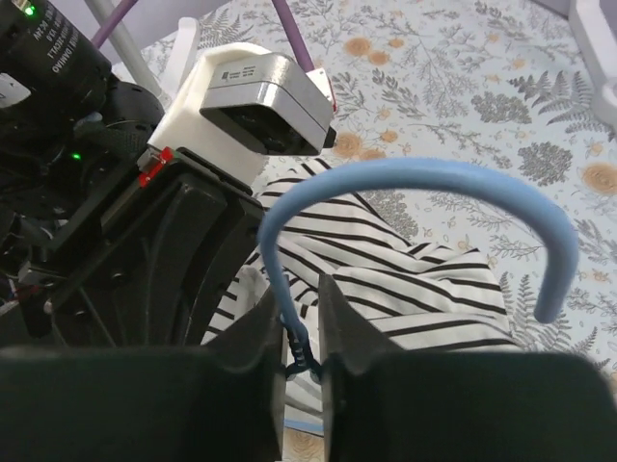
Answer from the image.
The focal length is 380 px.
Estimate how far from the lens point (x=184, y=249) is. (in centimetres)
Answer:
Somewhere near 16.3 cm.
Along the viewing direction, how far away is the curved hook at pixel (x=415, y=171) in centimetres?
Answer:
I'd estimate 6.5 cm.
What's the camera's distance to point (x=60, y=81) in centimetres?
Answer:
The depth is 17.9 cm.
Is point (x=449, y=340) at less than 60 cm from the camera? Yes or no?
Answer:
yes
